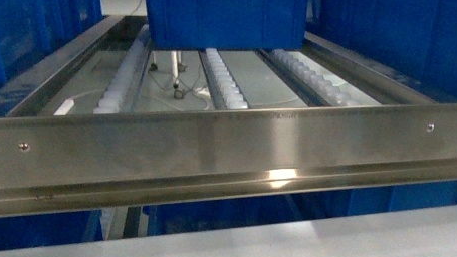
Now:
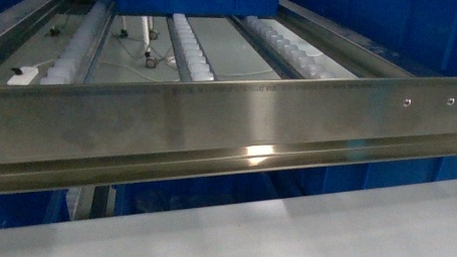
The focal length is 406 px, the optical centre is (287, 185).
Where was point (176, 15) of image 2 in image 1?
[208, 50]
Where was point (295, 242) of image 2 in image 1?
out of view
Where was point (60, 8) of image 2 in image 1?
[102, 46]
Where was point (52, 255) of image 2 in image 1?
out of view
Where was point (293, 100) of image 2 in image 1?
[322, 126]
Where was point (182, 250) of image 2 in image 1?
out of view
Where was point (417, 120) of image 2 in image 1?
[440, 144]
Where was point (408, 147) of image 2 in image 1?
[431, 170]
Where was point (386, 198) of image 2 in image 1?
[411, 220]
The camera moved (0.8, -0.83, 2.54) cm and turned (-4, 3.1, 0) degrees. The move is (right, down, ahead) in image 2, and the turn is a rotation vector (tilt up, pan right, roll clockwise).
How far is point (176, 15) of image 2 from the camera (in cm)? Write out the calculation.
Match in image 1: (208, 50)
Lens distortion: small
With the camera's turn undone = (208, 50) rotated by (4, -3.1, 0) degrees = (183, 16)
Parallax in x = 183 − 176 = 7 px, too small to triangulate
Depth ≈ 76.8 cm
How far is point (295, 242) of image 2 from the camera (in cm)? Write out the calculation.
Match in image 1: out of view, so can't triangulate
Depth ≈ 46.4 cm
